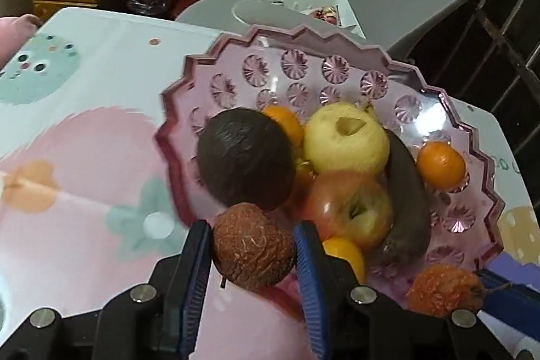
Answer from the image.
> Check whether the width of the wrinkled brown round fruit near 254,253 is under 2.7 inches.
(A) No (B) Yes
B
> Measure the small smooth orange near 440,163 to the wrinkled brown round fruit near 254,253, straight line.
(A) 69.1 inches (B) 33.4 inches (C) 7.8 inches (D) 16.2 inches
C
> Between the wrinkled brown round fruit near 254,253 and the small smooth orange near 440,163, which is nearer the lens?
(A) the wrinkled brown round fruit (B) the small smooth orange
A
